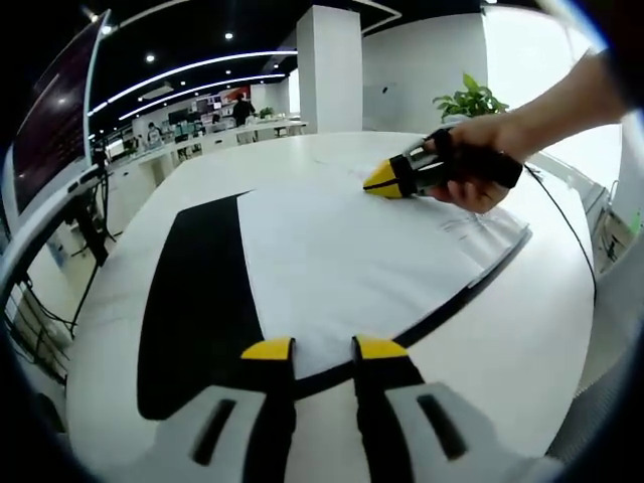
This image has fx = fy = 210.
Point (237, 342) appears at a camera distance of 122 millimeters.
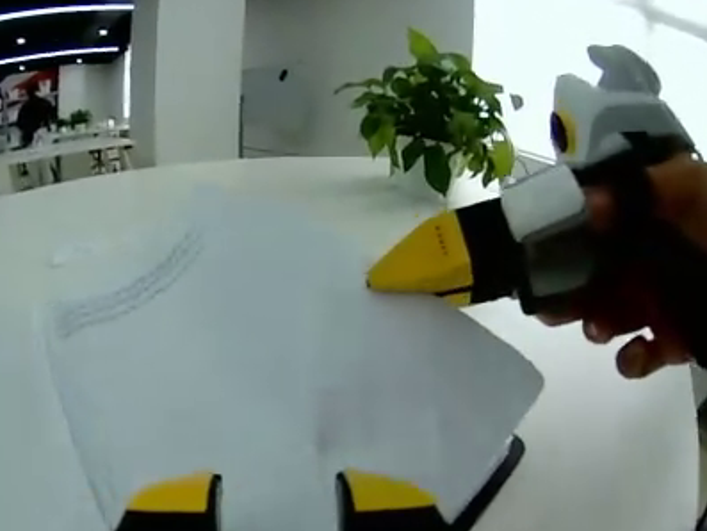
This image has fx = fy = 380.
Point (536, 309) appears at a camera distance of 151 millimeters.
